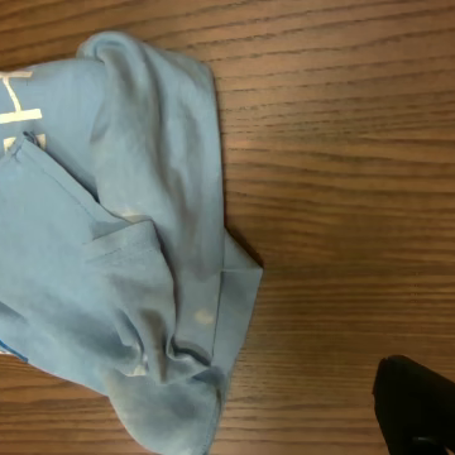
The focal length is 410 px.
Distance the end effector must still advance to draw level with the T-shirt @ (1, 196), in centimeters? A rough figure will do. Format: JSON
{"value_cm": 15}
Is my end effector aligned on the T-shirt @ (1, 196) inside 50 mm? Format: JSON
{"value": false}
